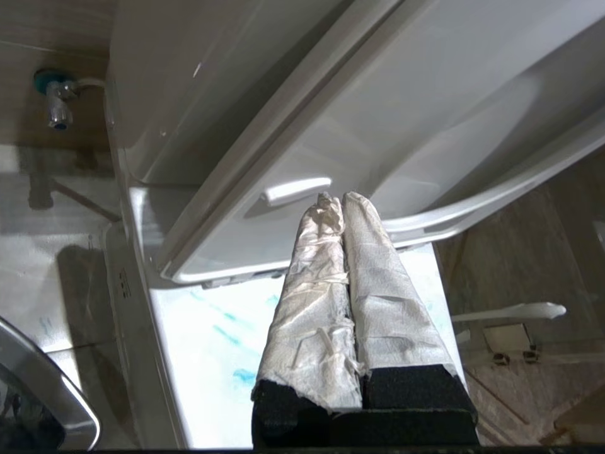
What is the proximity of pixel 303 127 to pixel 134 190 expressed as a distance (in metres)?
0.229

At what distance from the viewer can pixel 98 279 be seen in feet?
2.417

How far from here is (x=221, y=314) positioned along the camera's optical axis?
15.22 inches

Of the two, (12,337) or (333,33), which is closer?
(333,33)

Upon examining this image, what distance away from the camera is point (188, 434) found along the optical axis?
13.50 inches

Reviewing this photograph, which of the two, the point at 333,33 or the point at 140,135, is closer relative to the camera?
the point at 333,33

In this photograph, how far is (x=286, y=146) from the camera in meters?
0.213

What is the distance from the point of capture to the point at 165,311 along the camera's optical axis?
0.356 m

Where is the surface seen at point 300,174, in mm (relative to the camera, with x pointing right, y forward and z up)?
(-1, 243, 31)

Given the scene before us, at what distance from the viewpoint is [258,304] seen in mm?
411

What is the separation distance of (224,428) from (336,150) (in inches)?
10.76

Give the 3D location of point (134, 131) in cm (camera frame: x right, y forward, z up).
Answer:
(-13.8, 33.6, 7.8)

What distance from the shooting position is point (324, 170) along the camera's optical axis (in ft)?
0.817

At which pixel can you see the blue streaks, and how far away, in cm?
(244,377), 38.5 cm

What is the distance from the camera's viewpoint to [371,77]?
7.30 inches

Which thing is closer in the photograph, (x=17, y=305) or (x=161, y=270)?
(x=161, y=270)

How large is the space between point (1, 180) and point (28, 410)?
443mm

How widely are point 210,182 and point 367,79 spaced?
0.120 metres
